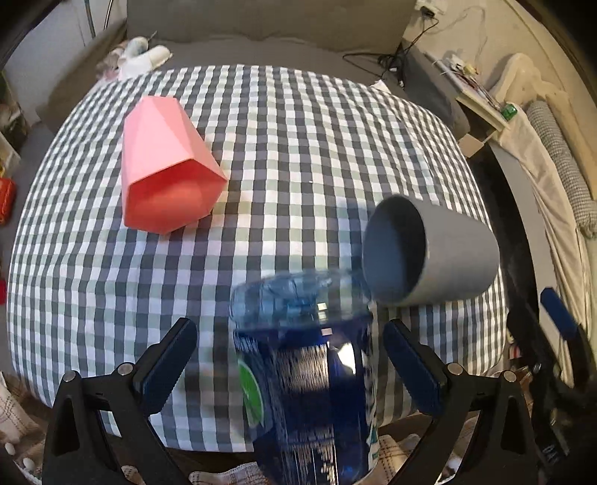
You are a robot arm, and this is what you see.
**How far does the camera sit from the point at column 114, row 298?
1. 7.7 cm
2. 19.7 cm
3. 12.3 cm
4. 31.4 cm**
3

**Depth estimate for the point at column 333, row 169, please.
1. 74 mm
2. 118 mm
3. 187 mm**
3

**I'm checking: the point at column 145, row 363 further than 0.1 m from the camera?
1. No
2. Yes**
1

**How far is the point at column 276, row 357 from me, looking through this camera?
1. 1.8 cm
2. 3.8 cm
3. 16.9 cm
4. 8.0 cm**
4

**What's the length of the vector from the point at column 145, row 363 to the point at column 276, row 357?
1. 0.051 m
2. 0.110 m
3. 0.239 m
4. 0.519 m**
1

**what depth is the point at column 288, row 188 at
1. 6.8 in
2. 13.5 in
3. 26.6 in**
1

